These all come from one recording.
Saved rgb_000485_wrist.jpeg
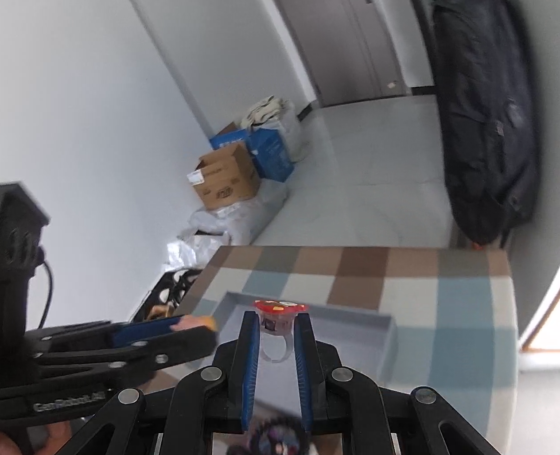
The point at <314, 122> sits 2.18 metres from the camera.
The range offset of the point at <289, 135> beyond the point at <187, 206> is 0.27 metres.
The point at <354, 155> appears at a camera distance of 1.47 metres.
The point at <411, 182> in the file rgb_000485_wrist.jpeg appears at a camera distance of 1.10 metres.
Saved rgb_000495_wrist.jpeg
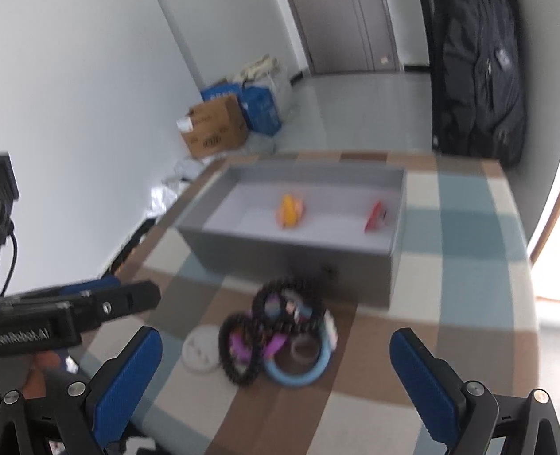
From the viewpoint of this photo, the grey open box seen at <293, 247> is 0.18 metres away.
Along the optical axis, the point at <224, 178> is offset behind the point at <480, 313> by 0.13 metres.
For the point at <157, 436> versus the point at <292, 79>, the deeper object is the point at <292, 79>.
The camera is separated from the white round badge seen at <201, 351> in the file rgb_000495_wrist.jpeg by 0.20 metres.
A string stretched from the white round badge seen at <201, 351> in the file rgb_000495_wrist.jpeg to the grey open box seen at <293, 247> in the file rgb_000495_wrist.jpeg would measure 0.12 metres.
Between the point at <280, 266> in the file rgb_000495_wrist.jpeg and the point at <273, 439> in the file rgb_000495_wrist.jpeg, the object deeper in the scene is the point at <280, 266> in the file rgb_000495_wrist.jpeg.
